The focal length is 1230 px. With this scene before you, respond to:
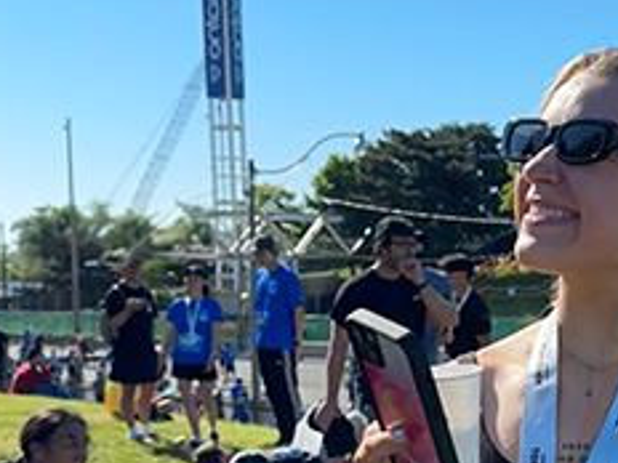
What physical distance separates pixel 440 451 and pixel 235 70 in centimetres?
3043

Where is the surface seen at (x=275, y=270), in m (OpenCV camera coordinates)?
(-0.24, 0.33, 10.56)

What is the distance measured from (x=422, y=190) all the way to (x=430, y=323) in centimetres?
4954

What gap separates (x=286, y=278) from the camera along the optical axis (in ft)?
34.6

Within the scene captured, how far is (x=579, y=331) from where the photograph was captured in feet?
6.05

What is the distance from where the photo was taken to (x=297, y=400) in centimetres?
1079

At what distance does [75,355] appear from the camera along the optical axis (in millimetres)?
27632

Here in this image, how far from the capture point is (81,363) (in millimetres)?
27386

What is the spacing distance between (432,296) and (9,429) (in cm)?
762

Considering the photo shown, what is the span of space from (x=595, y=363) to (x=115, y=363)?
10701mm

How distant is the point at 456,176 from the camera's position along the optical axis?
57130mm

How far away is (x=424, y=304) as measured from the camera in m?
7.76

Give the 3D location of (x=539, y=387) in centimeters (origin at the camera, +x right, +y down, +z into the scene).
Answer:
(34, 23, 176)

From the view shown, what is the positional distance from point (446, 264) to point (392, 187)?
50424 mm

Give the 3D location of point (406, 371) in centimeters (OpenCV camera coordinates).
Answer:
(12, 17, 148)

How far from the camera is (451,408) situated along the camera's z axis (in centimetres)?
154

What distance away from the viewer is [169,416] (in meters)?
14.6
